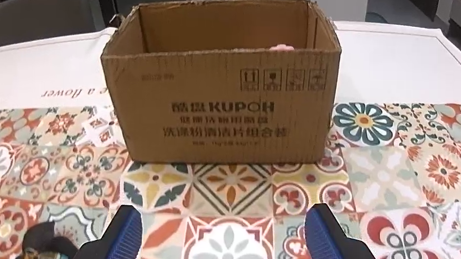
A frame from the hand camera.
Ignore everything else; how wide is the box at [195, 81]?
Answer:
22.4 centimeters.
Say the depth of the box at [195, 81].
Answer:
30.3 centimeters.
